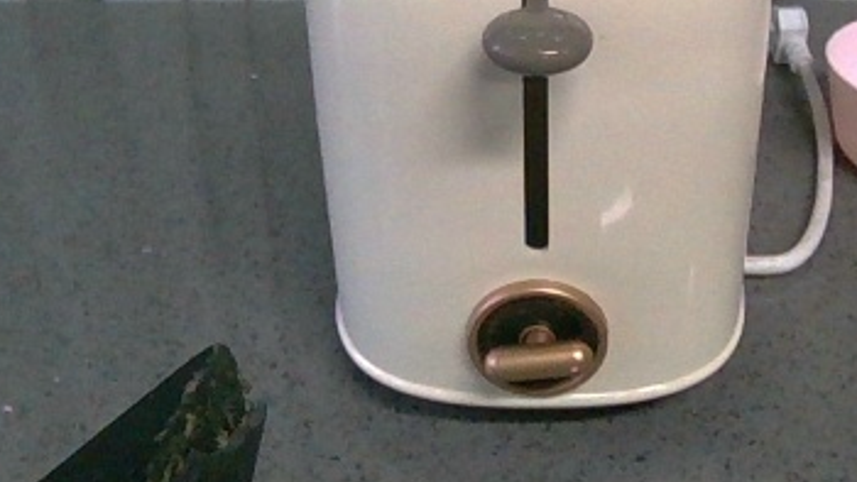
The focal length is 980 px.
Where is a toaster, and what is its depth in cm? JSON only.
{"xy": [539, 28], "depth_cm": 21.0}
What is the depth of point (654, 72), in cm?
23.8
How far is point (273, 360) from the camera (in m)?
0.324
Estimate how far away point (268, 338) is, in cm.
33.3
